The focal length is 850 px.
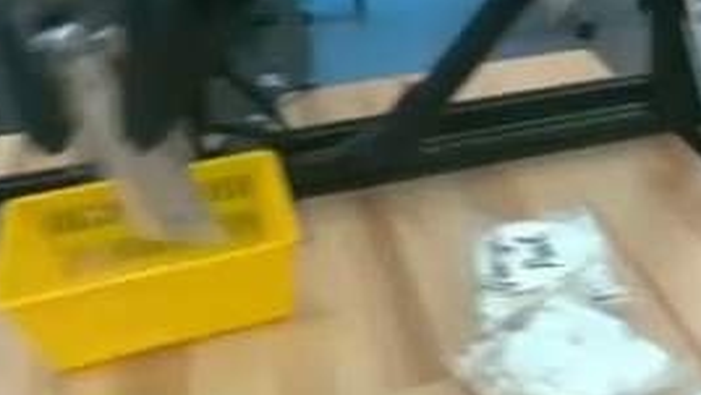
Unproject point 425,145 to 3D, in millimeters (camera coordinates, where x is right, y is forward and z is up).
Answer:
(56, 628, 38)

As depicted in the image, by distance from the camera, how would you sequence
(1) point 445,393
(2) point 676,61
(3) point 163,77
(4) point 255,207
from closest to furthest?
(3) point 163,77, (1) point 445,393, (4) point 255,207, (2) point 676,61

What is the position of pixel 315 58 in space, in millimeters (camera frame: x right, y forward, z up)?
(-99, 3004, 455)

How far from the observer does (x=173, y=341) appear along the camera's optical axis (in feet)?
1.62

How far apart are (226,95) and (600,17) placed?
272.5 cm

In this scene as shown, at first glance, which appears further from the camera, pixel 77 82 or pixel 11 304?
pixel 11 304

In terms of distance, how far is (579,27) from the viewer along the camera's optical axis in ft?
10.12

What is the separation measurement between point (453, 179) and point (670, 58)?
0.18 m

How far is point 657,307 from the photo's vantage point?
457mm

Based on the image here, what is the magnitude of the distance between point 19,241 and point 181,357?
0.371 feet

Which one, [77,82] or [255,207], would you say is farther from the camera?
[255,207]

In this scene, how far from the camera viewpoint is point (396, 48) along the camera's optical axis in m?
3.01

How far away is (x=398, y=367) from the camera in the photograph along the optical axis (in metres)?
0.45

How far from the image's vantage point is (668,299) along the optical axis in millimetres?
462

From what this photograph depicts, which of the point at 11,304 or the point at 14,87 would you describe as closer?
the point at 14,87

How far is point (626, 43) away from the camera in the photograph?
2890mm

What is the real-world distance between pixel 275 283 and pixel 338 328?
0.04 meters

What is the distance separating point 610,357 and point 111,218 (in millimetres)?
320

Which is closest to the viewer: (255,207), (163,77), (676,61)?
(163,77)

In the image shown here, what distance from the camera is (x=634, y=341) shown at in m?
0.40

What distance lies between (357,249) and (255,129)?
129 mm

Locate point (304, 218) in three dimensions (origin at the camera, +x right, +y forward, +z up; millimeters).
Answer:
(-28, 600, -15)

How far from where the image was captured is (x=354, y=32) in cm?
318.1
